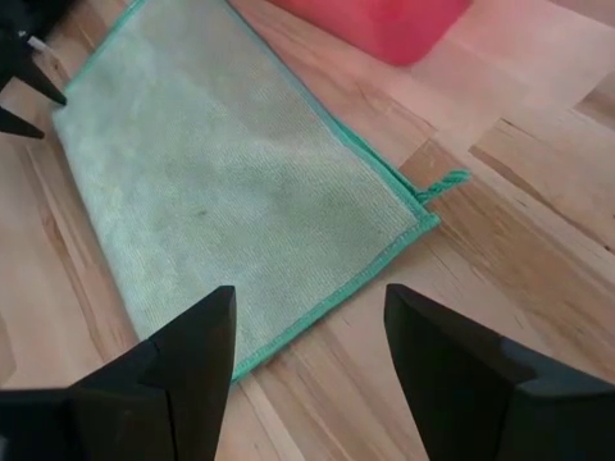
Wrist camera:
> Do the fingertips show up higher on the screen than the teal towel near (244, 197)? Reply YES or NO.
NO.
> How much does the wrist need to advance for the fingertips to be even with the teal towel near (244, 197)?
18.1 cm forward.
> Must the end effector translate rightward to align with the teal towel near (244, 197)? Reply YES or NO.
NO
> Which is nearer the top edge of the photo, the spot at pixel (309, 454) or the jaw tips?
The jaw tips.
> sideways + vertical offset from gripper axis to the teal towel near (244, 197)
3.3 cm left, 2.3 cm down.
